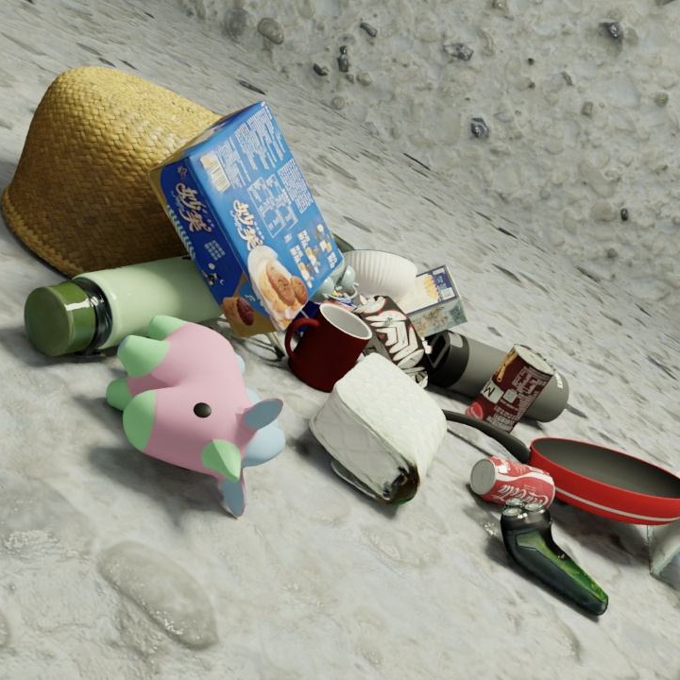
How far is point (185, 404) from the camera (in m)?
0.735
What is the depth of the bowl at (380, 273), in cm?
123.9
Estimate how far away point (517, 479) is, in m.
1.008
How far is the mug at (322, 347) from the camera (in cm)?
105.1
